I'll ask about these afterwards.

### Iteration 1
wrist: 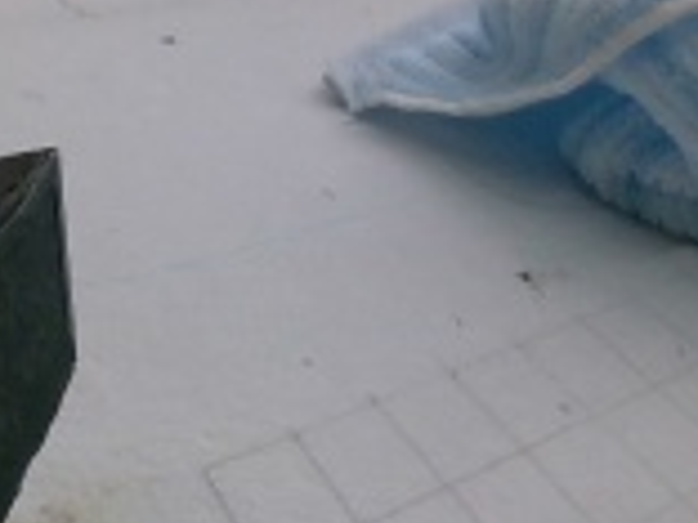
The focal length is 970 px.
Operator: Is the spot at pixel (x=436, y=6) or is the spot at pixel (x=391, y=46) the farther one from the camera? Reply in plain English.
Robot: The spot at pixel (x=436, y=6), by depth.
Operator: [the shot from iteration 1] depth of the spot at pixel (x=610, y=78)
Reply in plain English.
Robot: Estimated at 259 mm.
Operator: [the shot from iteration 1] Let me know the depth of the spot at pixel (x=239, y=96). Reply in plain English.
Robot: Approximately 302 mm.

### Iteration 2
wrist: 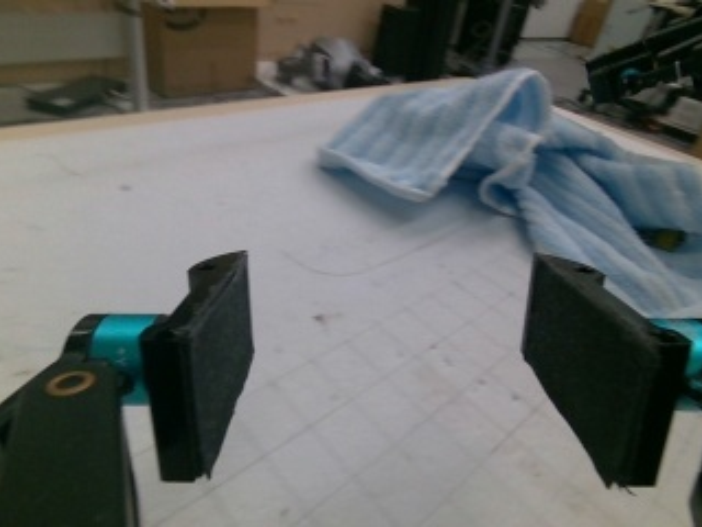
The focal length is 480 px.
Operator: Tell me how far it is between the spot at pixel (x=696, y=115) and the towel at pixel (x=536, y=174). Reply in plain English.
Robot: That's roughly 3230 mm.
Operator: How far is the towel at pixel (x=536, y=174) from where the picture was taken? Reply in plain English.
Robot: I'd say 345 mm.
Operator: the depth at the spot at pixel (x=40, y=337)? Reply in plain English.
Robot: 183 mm or so.

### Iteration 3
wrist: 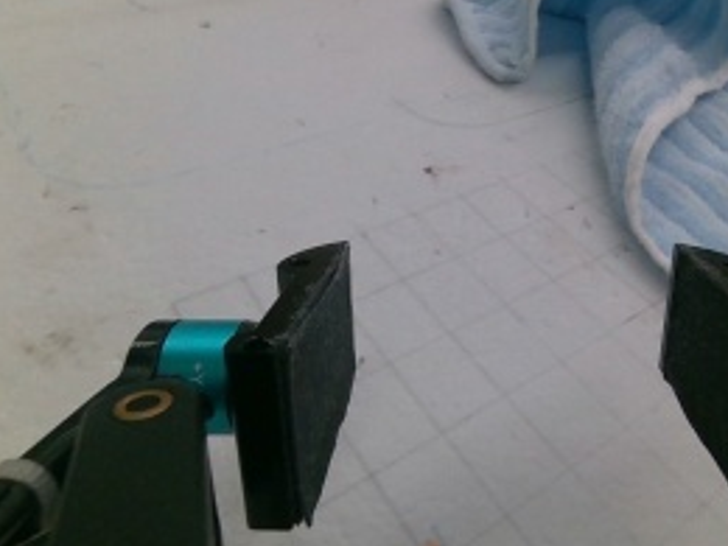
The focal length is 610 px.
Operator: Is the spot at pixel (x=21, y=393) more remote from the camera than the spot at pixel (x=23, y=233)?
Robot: no
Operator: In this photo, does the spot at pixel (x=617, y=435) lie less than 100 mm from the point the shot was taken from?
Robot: no
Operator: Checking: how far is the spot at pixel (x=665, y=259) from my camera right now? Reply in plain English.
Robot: It's about 183 mm away.
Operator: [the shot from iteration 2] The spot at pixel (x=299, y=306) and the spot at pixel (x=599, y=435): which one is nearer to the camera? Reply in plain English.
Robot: The spot at pixel (x=599, y=435).
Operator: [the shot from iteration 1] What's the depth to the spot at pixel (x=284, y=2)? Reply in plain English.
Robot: Somewhere near 365 mm.
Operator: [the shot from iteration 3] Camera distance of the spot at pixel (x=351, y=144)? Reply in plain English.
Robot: It's 233 mm away.
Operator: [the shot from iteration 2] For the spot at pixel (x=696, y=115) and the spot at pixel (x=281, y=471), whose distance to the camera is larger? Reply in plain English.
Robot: That would be the spot at pixel (x=696, y=115).
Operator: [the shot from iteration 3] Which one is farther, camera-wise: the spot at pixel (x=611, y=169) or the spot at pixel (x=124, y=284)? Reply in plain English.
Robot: The spot at pixel (x=611, y=169), I'd say.
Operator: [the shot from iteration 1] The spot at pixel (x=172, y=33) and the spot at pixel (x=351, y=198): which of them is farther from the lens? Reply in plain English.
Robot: The spot at pixel (x=172, y=33) sits farther back.
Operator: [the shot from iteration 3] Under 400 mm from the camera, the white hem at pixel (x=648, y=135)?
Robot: yes
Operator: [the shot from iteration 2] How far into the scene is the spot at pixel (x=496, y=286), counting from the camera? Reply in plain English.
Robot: Looks like 260 mm.
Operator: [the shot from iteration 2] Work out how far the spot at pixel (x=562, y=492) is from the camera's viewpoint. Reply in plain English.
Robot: Estimated at 164 mm.
